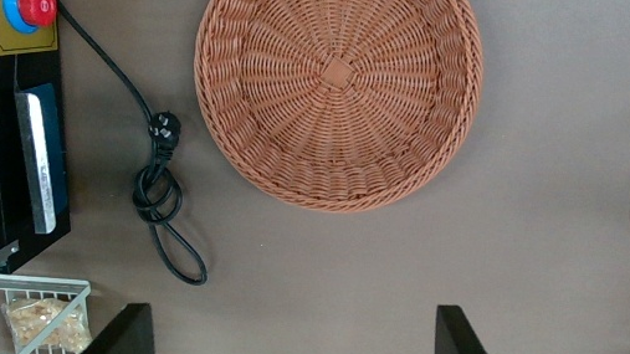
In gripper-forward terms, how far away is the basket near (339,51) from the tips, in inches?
15.0 in
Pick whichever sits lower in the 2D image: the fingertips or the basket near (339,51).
The fingertips
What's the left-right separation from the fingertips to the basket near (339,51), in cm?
Right: 2.1 cm
